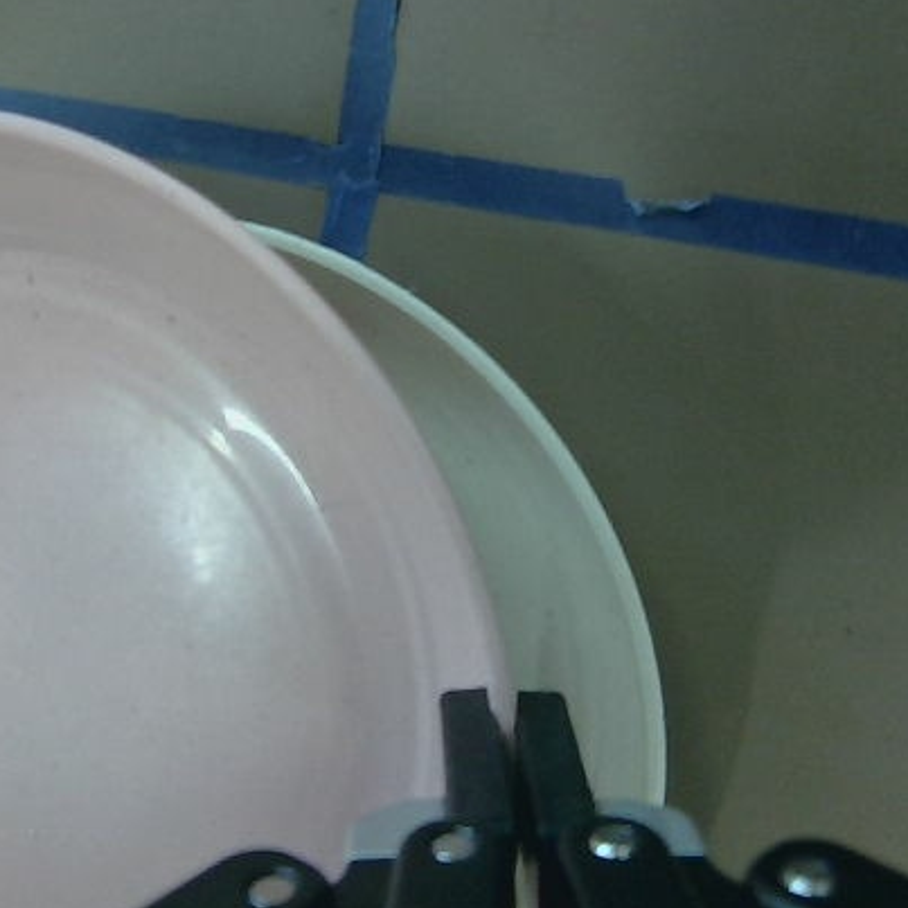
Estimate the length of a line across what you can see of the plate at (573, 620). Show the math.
Actual span ≈ 11.6 cm
Edges: (371, 271), (663, 776)
Span in pixels = √((663 - 371)² + (776 - 271)²) = 583 px
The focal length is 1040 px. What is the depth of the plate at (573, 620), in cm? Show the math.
Distance from the camera = focal length · actual span / span in pixels = 1040 · 11.6 / 583 = 20.7 cm
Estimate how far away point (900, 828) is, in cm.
20.4
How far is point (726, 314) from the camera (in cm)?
19.9
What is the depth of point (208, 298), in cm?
16.7
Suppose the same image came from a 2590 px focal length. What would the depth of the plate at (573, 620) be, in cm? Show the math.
Distance from the camera = focal length · actual span / span in pixels = 2590 · 11.6 / 583 = 51.5 cm
